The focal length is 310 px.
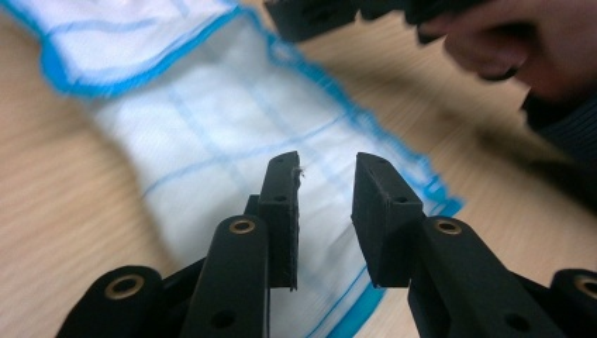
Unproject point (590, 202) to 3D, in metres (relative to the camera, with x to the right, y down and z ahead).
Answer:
(0.205, 0.023, 0.213)

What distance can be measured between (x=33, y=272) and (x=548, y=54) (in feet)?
0.840

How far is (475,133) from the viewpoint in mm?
226

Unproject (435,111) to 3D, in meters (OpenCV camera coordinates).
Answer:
(0.103, -0.043, 0.228)

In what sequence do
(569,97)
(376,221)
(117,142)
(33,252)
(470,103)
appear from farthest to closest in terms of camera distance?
(470,103)
(569,97)
(117,142)
(33,252)
(376,221)

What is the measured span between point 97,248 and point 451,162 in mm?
200

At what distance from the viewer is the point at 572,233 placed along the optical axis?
0.191 metres

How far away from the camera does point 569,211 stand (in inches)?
7.93

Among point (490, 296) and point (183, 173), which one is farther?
point (183, 173)

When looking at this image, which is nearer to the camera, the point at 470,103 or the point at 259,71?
the point at 259,71

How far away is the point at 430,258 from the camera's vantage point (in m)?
0.066

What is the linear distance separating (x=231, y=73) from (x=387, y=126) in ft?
0.353

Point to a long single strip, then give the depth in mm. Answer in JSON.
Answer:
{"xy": [233, 141], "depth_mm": 159}

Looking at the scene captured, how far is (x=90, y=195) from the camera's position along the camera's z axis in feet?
0.428

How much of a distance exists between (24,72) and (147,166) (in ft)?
0.310

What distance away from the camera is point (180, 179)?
134mm

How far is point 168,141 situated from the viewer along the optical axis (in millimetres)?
139

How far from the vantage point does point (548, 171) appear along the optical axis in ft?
0.727
